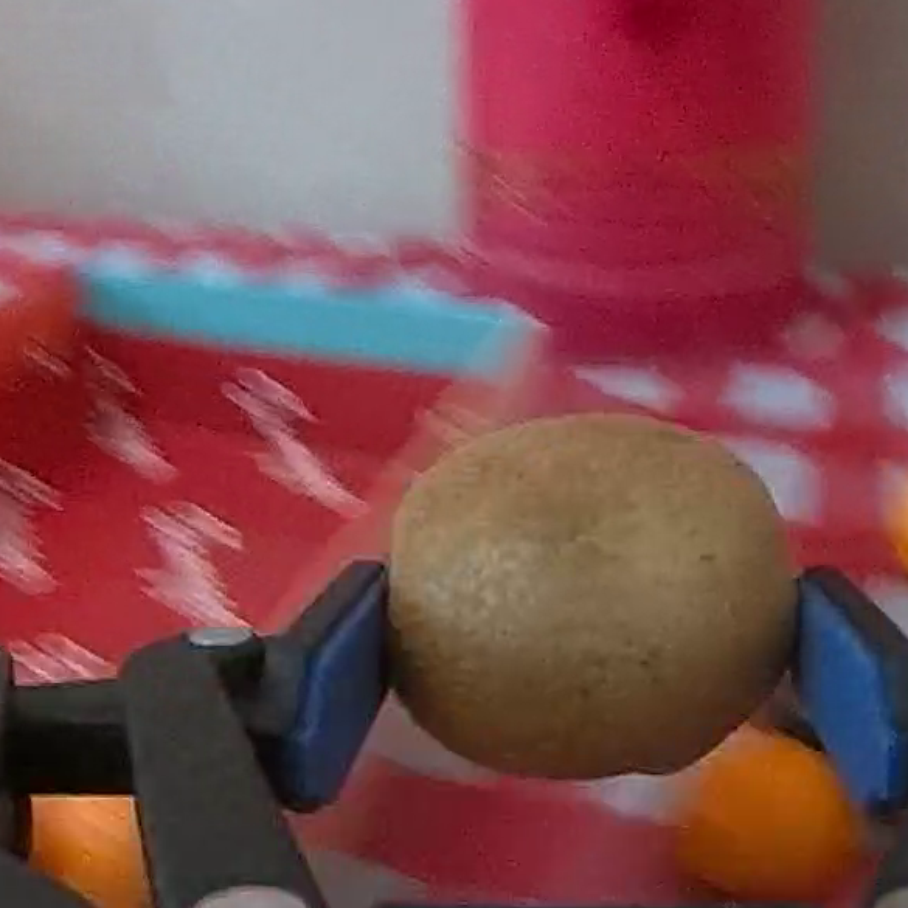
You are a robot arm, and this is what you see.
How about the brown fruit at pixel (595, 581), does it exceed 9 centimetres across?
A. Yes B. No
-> B.
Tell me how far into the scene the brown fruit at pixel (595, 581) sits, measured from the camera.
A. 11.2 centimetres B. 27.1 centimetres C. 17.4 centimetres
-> A.
